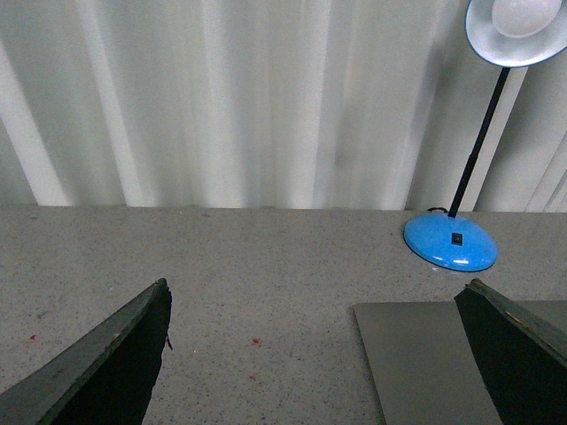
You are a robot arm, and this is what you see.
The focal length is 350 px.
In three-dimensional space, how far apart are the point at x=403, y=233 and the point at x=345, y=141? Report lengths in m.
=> Approximately 0.178 m
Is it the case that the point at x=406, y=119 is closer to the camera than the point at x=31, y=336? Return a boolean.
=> False
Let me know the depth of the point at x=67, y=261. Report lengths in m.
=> Approximately 0.487 m
